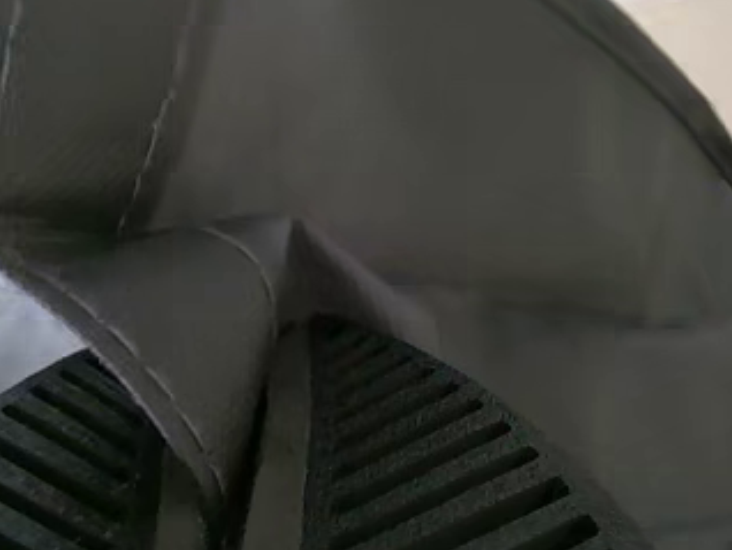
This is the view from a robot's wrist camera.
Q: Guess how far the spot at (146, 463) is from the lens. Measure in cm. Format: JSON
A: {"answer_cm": 8.7}
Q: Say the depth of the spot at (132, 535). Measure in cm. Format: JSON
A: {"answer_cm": 7.9}
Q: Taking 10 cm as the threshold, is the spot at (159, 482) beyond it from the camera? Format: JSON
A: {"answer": false}
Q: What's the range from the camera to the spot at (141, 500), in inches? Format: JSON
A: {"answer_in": 3.3}
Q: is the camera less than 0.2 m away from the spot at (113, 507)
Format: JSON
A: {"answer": true}
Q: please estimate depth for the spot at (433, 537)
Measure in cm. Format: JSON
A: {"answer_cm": 8.0}
